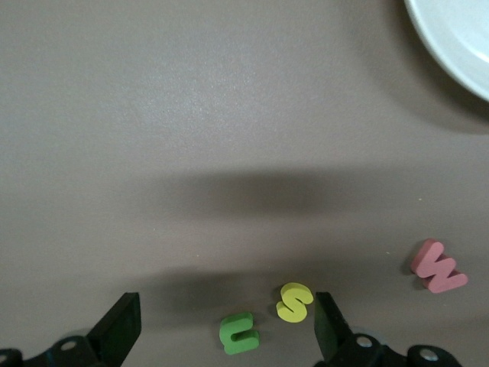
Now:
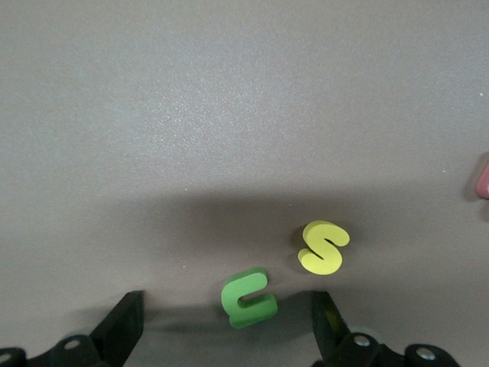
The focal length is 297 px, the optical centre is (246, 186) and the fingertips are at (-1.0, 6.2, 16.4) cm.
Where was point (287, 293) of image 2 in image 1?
[266, 332]
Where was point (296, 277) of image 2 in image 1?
[273, 322]
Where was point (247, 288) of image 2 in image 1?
[238, 328]
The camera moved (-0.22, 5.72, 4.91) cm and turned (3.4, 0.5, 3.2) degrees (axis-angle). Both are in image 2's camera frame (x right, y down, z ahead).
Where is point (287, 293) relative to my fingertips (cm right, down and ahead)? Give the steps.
Match in image 1: (266, 332)
Lens distortion: small
Without the rotation = (266, 332) rotated by (-3.4, -0.5, -3.2) degrees = (273, 353)
Parallax in y = 353 - 293 = 60 px
Pixels from centre = 353 - 186 = 167 px
Depth = (focal length * move down - pixels from centre * move ahead) / parallax = (297 * 5.72 - 167 * 4.91) / 60 = (1698.84 - 819.97) / 60 = 878.87 / 60 = 14.6 cm
Right of the camera = (x - centre x) * depth / focal length = (287 - 246) * 14.6 / 297 = 2.0 cm
Down from the camera = (y - centre y) * depth / focal length = (293 - 186) * 14.6 / 297 = 5.3 cm
Offset = (right, down, depth) - fingertips = (2.0, 5.3, 14.6) - (-1.0, 6.2, 16.4) = (3.0, -0.9, -1.8) cm
Is that point where the fingertips would close? maybe
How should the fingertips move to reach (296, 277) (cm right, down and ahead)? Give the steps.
Match in image 1: (273, 322)
Lens distortion: small
Without the rotation = (273, 322) rotated by (-3.4, -0.5, -3.2) degrees = (279, 342)
Parallax in y = 342 - 277 = 65 px
Pixels from centre = 342 - 186 = 156 px
Depth = (focal length * move down - pixels from centre * move ahead) / parallax = (297 * 5.72 - 156 * 4.91) / 65 = (1698.84 - 765.96) / 65 = 932.88 / 65 = 14.4 cm
Right of the camera = (x - centre x) * depth / focal length = (296 - 246) * 14.4 / 297 = 2.4 cm
Down from the camera = (y - centre y) * depth / focal length = (277 - 186) * 14.4 / 297 = 4.4 cm
Offset = (right, down, depth) - fingertips = (2.4, 4.4, 14.4) - (-1.0, 6.2, 16.4) = (3.4, -1.8, -2.0) cm
Is that point where the fingertips would close? no
